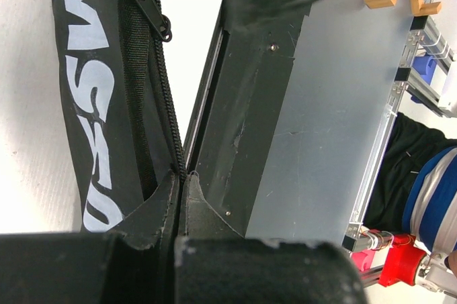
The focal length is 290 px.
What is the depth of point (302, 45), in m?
0.443
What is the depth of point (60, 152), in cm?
27.2
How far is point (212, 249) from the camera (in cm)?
3.3
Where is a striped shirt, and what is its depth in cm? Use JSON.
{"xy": [440, 216], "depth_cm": 84.0}
